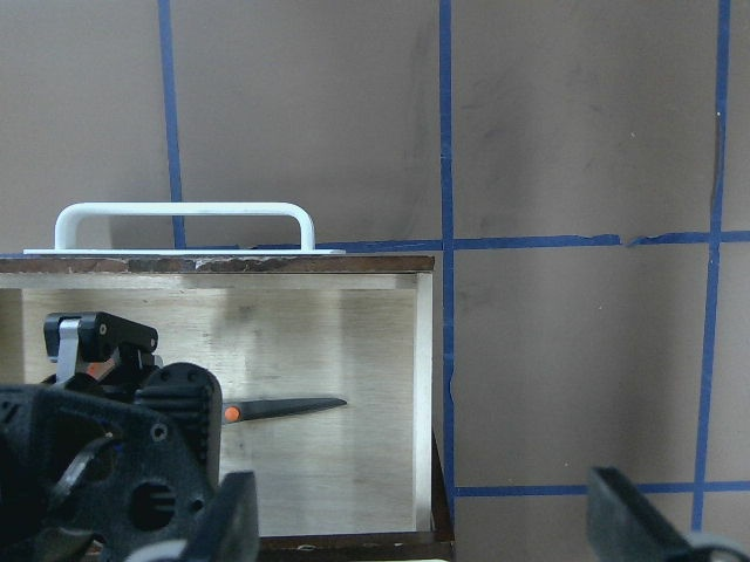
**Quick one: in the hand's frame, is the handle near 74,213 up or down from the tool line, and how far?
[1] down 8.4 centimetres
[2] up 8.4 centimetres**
2

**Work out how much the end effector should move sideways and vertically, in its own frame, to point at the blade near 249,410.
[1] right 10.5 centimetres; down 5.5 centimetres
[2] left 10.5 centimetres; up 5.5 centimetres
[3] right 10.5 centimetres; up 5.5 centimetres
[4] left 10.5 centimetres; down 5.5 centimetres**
4

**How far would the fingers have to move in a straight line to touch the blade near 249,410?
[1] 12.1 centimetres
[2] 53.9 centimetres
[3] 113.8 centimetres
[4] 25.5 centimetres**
4

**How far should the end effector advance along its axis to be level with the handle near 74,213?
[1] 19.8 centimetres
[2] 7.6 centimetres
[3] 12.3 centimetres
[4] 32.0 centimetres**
1

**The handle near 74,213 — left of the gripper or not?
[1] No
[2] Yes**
2

